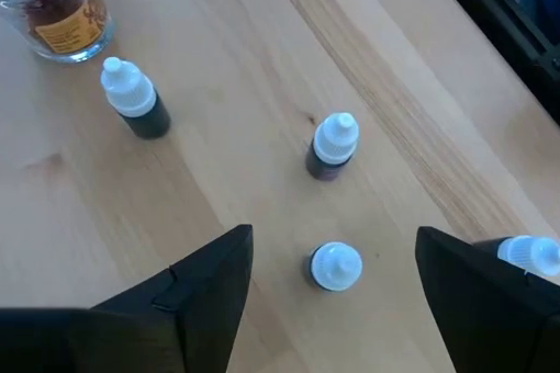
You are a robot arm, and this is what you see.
What is the Euclidean distance from the gripper fingertips to the small jar, in cm? Answer in JSON.
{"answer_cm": 15.0}

alignment move for the upright white-capped dropper bottle, in cm? Answer in JSON. Use signs: + is left and down.
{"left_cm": -0.2, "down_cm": 1.4}

how far forward must the claw go to be level with the upright white-capped dropper bottle
Measure in cm. Answer in JSON.
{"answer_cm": 0.8}

